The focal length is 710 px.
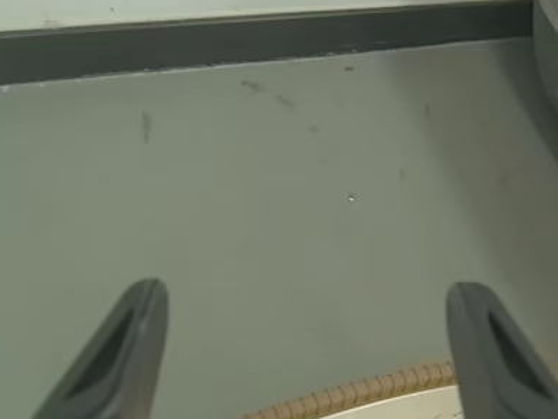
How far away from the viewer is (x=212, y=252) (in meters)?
0.525

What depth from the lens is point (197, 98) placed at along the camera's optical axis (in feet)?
1.983

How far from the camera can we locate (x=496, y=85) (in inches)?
27.32

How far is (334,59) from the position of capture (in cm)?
66.4

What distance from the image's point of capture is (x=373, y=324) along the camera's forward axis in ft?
1.698

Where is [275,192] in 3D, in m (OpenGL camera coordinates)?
(-0.002, 0.012, -0.567)

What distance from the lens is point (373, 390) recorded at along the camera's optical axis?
32.0 cm

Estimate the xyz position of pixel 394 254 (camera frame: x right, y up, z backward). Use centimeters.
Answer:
(9.3, -3.7, -55.7)

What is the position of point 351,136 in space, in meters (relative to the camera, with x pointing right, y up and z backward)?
(0.064, 0.062, -0.618)

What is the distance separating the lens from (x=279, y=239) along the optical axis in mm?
543

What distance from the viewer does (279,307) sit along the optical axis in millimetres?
511

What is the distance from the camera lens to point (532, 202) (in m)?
0.619
